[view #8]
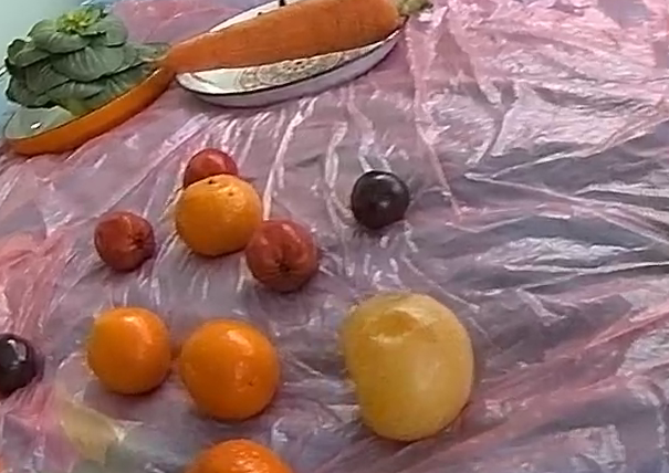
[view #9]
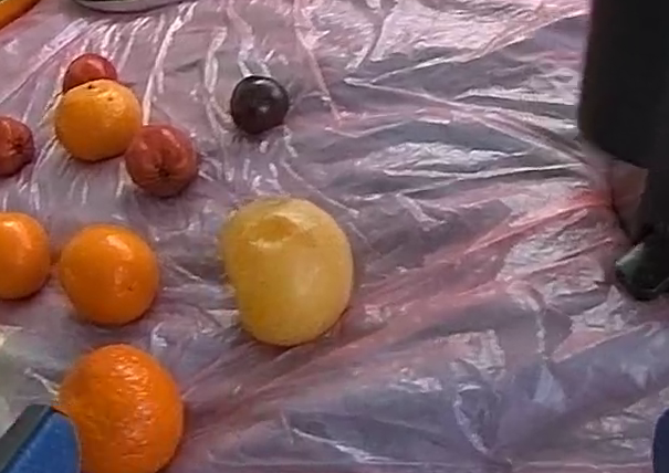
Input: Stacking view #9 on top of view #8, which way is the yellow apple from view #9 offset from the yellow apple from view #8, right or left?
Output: left
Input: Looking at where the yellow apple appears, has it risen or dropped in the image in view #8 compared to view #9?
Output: dropped
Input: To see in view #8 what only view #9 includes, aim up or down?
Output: down
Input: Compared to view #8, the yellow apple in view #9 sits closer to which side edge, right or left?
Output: left
